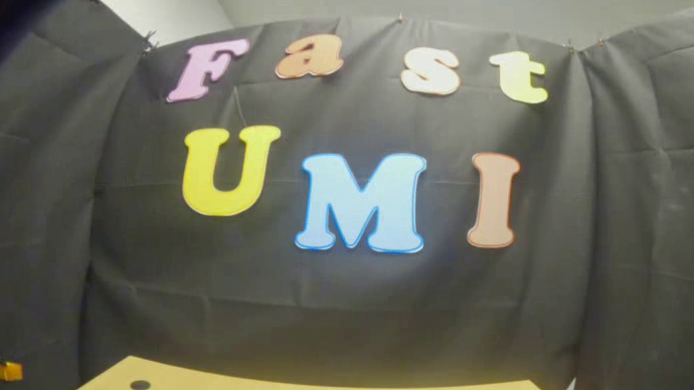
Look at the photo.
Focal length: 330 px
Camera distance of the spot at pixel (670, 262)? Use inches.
18.4 in, roughly.
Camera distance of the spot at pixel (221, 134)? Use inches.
38.9 in, roughly.
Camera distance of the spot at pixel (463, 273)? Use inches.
31.4 in, roughly.
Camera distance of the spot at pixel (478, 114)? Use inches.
35.7 in, roughly.
